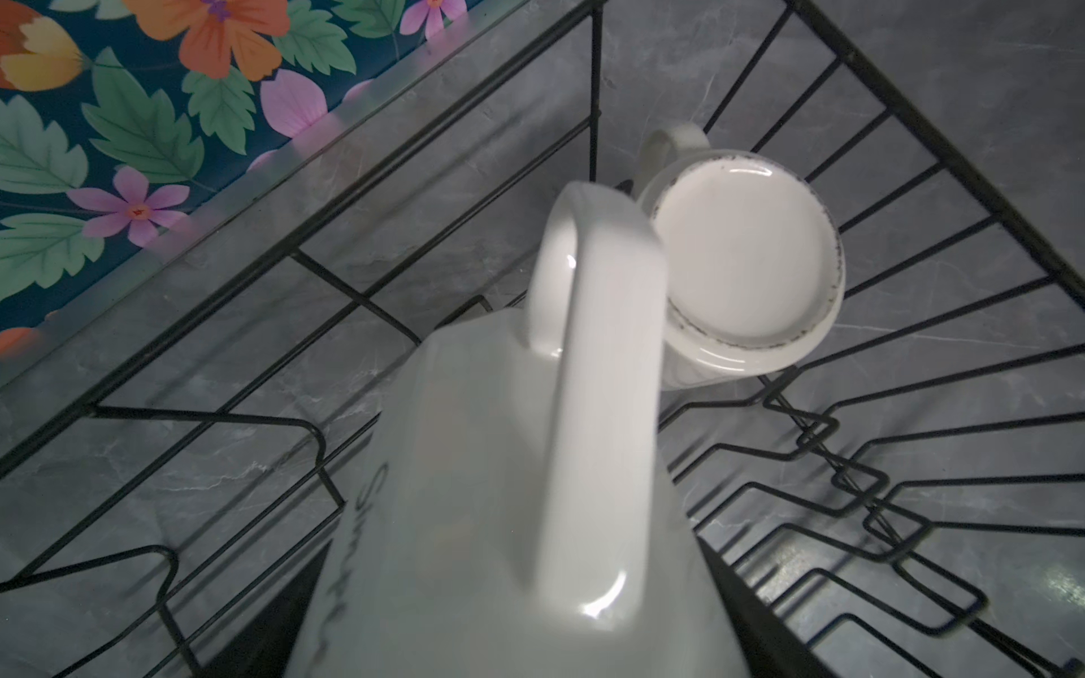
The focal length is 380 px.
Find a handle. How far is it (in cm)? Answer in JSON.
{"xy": [597, 292], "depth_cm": 5.9}
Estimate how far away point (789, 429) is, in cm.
23.0
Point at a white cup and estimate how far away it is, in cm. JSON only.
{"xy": [740, 220], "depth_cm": 12.7}
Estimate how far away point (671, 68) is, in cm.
26.7
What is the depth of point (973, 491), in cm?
22.7
